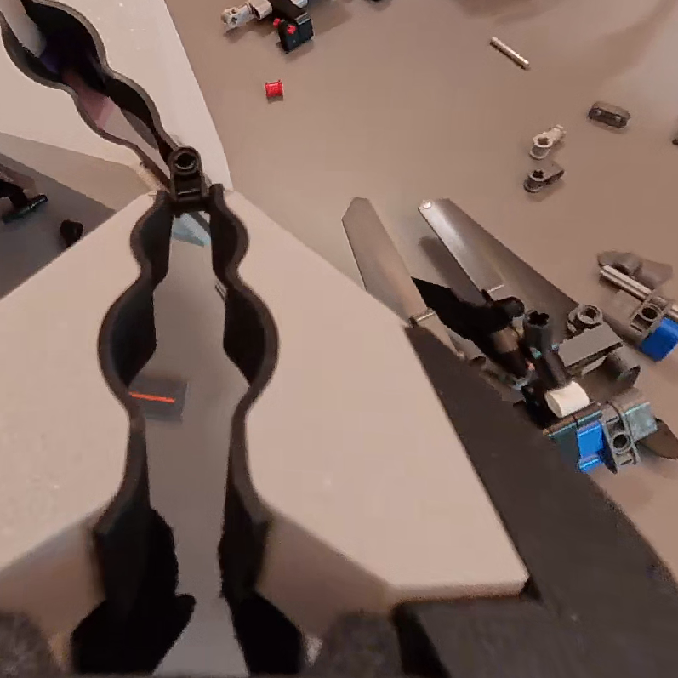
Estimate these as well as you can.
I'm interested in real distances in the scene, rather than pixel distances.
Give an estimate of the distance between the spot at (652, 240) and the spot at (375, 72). 143 mm
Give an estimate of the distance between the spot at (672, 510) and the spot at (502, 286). 88 mm
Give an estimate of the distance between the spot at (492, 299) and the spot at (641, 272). 59 mm
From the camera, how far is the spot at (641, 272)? 285 mm
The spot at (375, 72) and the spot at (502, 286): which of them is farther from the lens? the spot at (375, 72)
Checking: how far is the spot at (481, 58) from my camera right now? 341 mm
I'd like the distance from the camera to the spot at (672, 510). 255 mm
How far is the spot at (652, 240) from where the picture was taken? 298 mm
